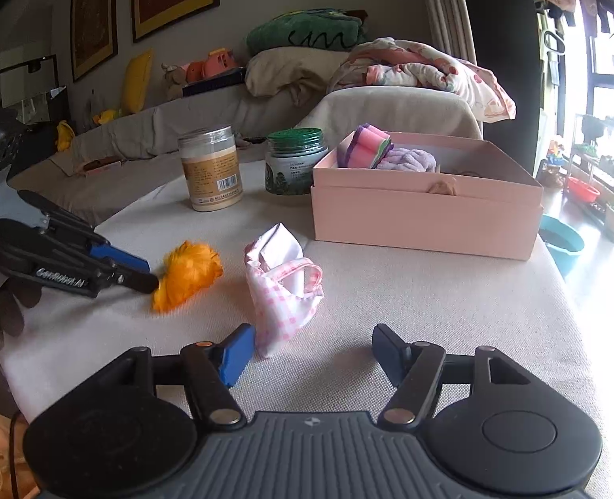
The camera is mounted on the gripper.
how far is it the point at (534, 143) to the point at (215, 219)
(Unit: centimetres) 105.5 cm
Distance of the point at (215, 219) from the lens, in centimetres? 34.0 cm
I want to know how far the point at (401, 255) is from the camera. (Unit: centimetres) 24.0 cm
